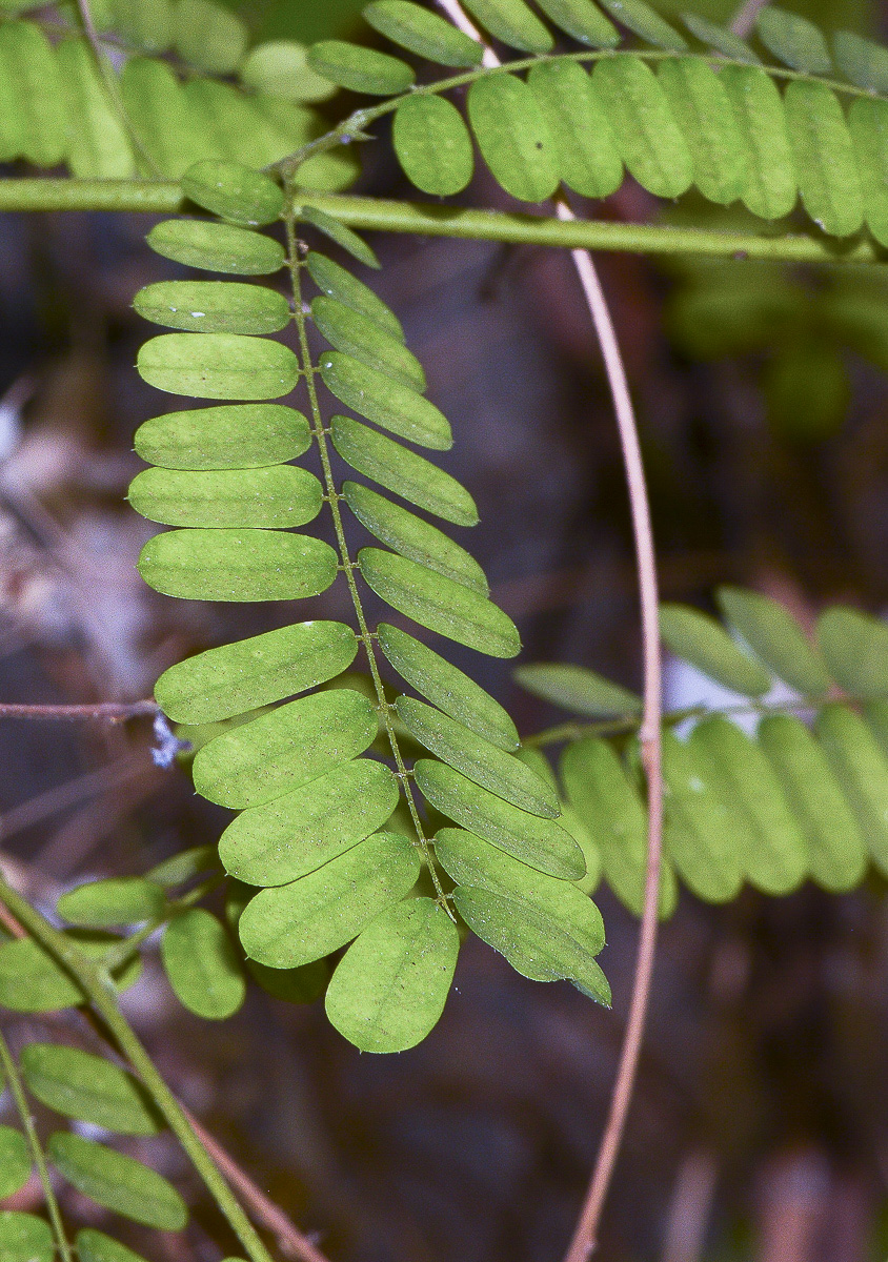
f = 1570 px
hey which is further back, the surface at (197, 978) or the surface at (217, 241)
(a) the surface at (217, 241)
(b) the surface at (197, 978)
(b)
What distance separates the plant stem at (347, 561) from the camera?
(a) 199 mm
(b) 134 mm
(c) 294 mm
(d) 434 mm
(b)
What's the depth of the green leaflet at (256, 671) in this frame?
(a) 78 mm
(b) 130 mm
(b)
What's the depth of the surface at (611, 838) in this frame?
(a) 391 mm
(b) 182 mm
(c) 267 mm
(b)
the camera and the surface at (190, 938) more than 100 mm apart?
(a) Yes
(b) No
(a)
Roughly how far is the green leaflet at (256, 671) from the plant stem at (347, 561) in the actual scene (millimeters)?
13 mm.
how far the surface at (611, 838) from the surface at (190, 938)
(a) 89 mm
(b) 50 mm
(b)
